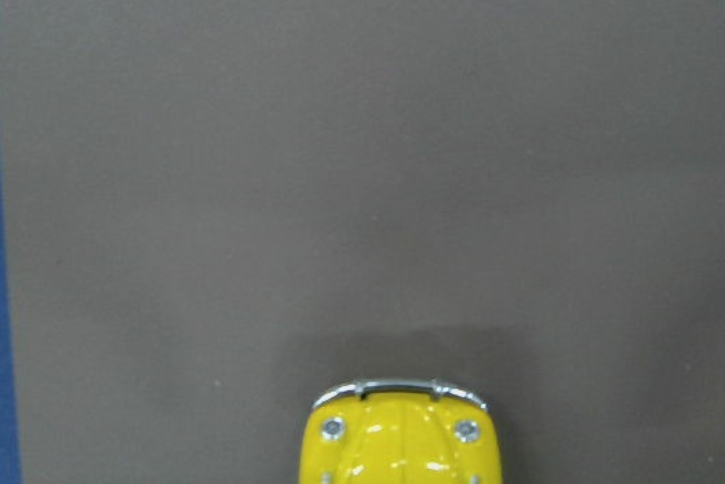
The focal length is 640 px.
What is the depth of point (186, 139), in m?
0.17
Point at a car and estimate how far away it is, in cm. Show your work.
Pixel: (390, 443)
Edge pixels: (302, 444), (496, 444)
Size in the image = 496 − 302 = 194 px
True size ≈ 4.5 cm
Distance = focal length × true size / size in the image = 640 × 4.5 / 194 = 14.8 cm
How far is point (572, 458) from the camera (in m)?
0.17
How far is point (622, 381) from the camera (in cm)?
16.7
